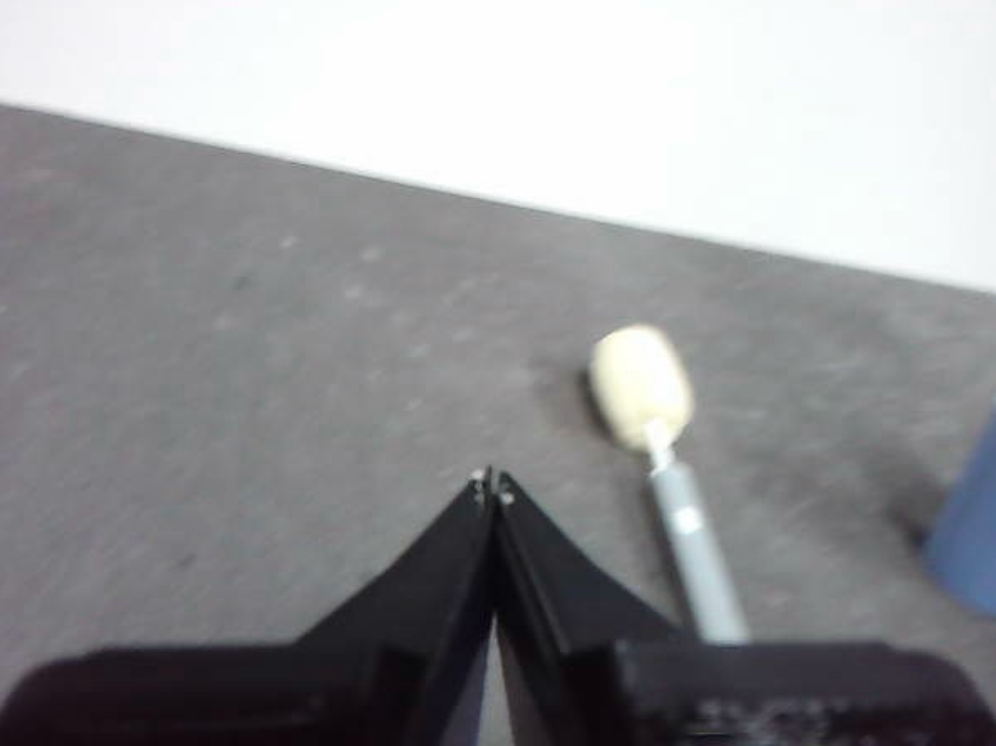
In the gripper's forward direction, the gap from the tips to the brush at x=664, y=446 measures 10.5 in.
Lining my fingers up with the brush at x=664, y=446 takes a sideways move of 3.8 in to the right.
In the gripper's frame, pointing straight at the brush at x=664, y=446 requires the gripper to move down.
